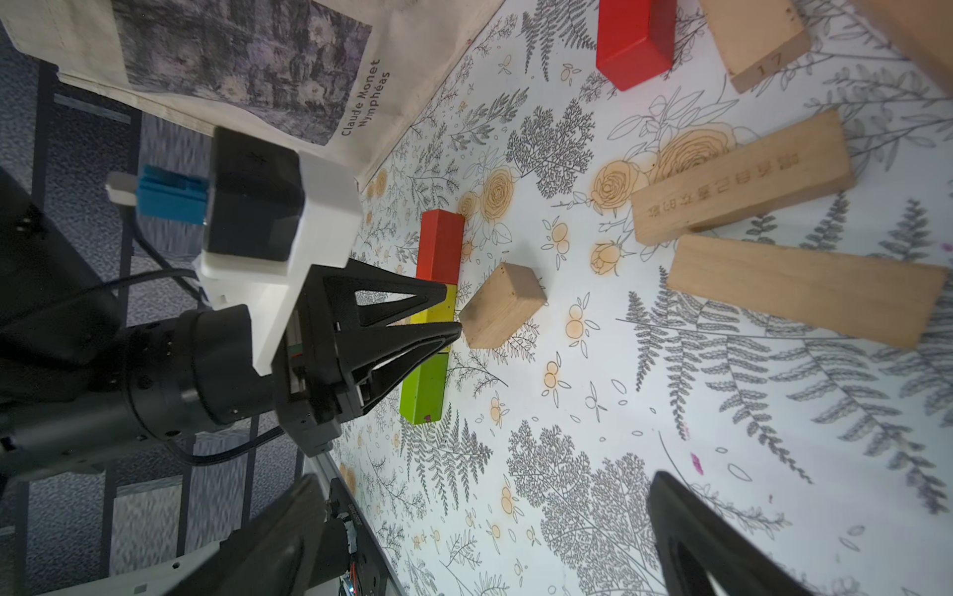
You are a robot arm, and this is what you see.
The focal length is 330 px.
tool tip to the plain wooden block @ (865, 296), distance please
Reply in plain English.
Distance from the fingertips to the plain wooden block @ (865, 296): 136 mm.
Looking at the image, does the plain wood block @ (508, 299) sit to the right of the end effector?
Yes.
Estimate the left/right move needed to align the gripper with the red block @ (637, 23). Reply in plain English.
The arm's lateral step to align the jaws with the red block @ (637, 23) is 74 mm right.
Quick one: in the hand's frame, is the red block @ (637, 23) up or down from the tool line, and how far? Reply in plain English.
From the hand camera's perspective, the red block @ (637, 23) is offset from the gripper centerline by 128 mm up.
Tell me how much farther the gripper must advance to line up with the red block @ (637, 23). Reply in plain English.
Only counting the approach direction, the red block @ (637, 23) is forward of the fingertip plane by 140 mm.
